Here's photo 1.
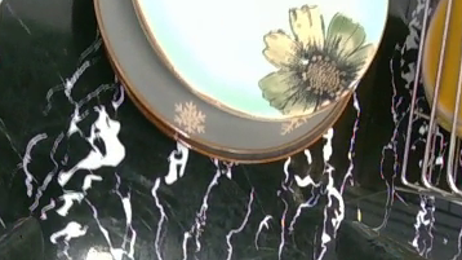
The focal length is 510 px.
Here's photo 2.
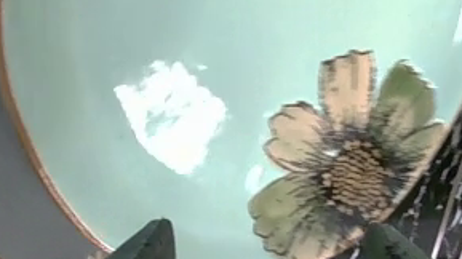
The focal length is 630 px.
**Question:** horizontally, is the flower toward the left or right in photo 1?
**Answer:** right

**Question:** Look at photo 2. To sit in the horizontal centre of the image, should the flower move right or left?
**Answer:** left

